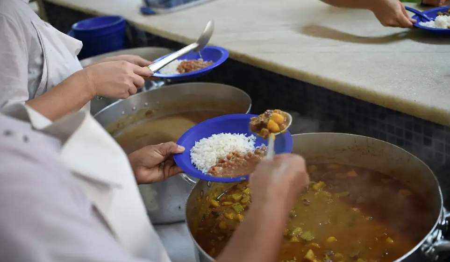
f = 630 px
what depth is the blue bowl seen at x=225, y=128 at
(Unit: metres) ~1.37 m
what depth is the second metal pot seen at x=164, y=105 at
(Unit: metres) ~1.63 m
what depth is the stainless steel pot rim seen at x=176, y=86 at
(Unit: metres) ~1.59 m
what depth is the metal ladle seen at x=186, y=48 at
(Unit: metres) ~1.57 m
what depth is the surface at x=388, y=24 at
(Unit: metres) ~1.55 m
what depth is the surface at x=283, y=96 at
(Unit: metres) ~1.63 m
